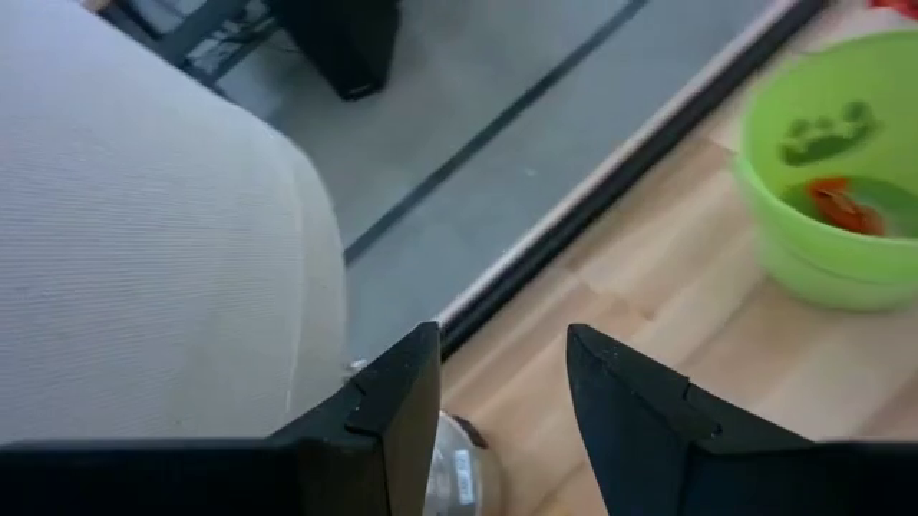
<question>What's the left-right separation from the fingertips to the narrow orange-edged packet at (849, 215)? No need to be exact.</question>
<answer>Right 10 inches</answer>
<question>For alignment with the green cup at (829, 121), how should the TCP move sideways and vertically in the tool frame? No need to be exact.</question>
<answer>Right 9 inches; up 2 inches</answer>
